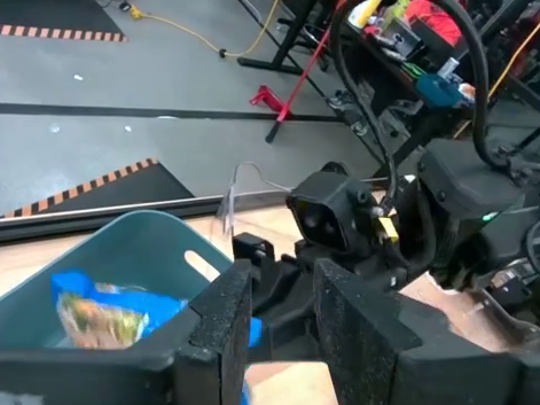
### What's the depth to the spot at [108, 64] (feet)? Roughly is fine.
7 feet.

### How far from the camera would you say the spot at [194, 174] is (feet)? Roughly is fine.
6 feet.

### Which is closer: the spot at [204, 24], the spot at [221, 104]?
The spot at [221, 104].

